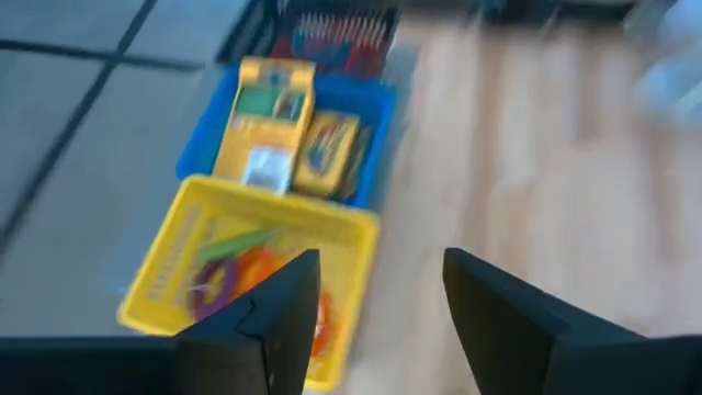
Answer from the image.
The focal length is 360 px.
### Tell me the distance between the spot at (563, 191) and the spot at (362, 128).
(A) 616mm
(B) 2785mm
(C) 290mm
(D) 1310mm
C

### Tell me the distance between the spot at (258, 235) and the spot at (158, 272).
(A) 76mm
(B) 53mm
A

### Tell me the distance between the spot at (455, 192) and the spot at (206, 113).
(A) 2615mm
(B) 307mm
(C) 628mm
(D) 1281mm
B

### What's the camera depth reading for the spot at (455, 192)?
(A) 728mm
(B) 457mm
B

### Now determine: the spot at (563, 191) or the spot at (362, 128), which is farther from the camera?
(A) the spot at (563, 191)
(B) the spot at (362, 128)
A

